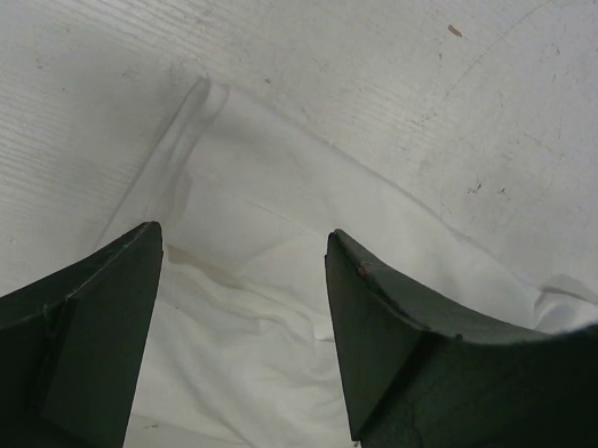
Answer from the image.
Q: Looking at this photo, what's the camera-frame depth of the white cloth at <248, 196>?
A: 26.2cm
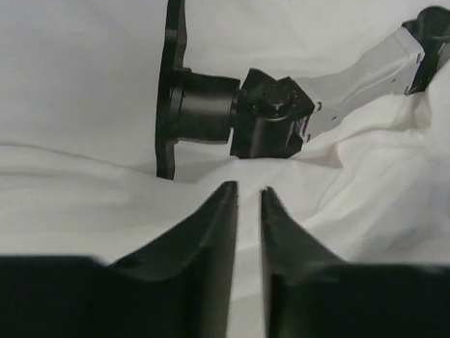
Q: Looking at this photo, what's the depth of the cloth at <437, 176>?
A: 33.7cm
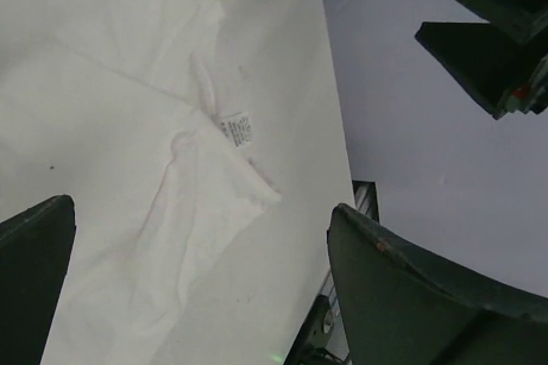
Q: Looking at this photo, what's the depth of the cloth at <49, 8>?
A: 22.9cm
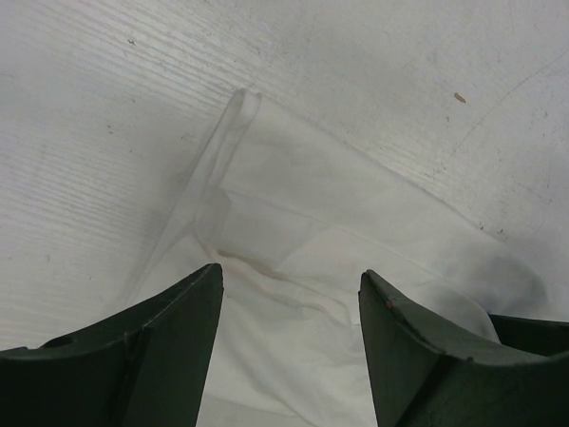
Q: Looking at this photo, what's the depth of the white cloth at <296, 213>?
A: 25.6cm
